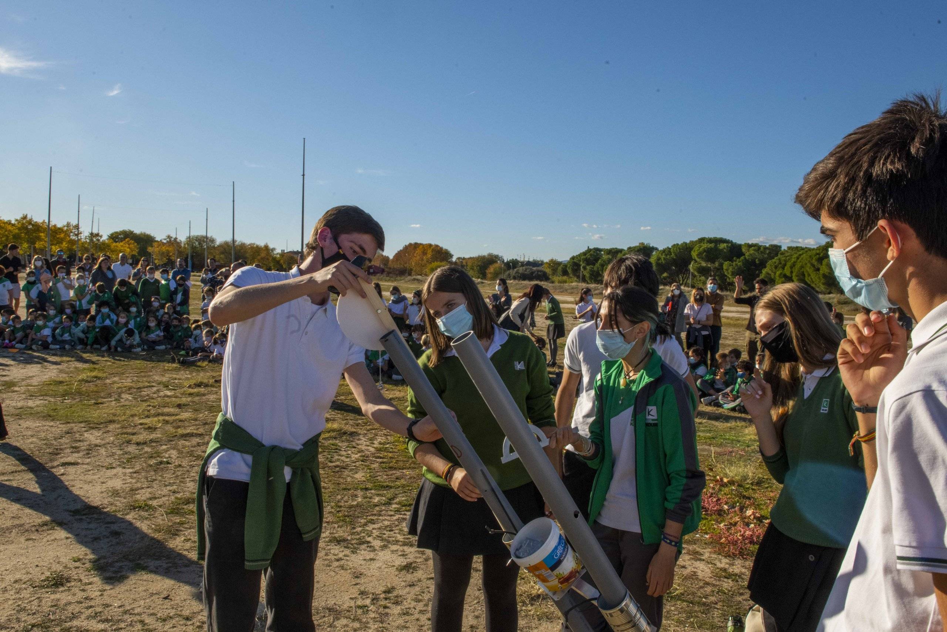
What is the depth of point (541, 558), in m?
1.54
